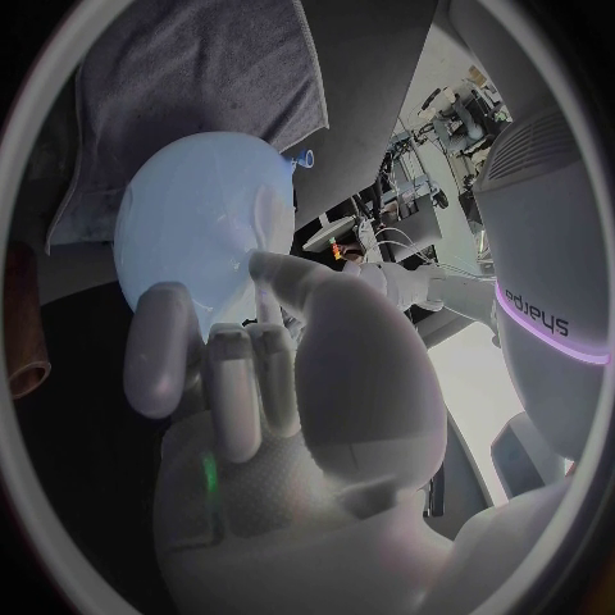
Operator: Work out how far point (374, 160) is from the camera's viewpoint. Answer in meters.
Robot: Point (374, 160) sits about 0.404 meters away.
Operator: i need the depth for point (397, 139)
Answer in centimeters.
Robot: 97.0 centimeters, roughly.
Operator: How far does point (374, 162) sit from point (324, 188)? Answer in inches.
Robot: 6.5 inches or so.
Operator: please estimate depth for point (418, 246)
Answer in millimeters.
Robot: It's roughly 1179 millimeters from the lens.
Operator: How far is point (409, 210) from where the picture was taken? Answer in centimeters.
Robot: Approximately 117.5 centimeters.
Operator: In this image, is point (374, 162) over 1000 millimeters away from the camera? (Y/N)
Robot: N
